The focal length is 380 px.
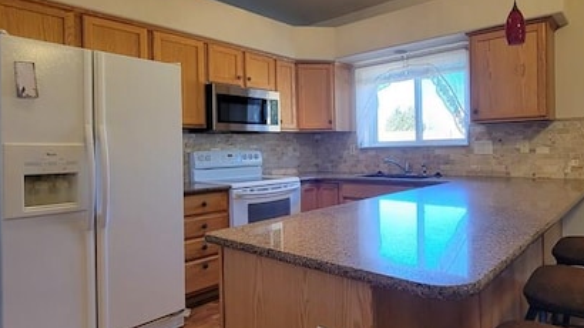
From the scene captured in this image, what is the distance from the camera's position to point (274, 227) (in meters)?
1.35

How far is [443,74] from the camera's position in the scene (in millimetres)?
3435

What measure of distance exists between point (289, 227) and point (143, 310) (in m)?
1.62

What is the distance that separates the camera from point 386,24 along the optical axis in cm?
346

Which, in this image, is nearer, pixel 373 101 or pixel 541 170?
pixel 541 170

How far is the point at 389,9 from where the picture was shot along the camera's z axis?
3.82 metres

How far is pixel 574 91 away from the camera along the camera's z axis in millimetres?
2599

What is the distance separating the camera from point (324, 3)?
4.03 metres

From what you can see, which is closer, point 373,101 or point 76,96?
point 76,96

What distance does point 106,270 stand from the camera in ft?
7.80

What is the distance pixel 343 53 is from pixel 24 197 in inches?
111

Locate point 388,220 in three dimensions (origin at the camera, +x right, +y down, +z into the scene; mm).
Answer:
(357, 204, 1365)

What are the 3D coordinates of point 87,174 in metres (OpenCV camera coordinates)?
(-1.08, 0.05, 2.29)

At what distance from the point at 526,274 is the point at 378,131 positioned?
2412 millimetres

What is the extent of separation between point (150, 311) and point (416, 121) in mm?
2739

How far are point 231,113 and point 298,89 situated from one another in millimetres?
902

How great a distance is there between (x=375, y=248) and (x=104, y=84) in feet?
6.45

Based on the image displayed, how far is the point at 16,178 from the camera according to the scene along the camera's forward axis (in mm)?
2114

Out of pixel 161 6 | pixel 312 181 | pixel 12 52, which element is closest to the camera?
pixel 12 52

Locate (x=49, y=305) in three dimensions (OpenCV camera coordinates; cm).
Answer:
(-121, 72, 222)

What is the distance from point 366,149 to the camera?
4.12 meters

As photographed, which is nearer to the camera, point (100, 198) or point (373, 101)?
point (100, 198)

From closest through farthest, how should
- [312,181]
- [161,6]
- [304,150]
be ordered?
1. [161,6]
2. [312,181]
3. [304,150]
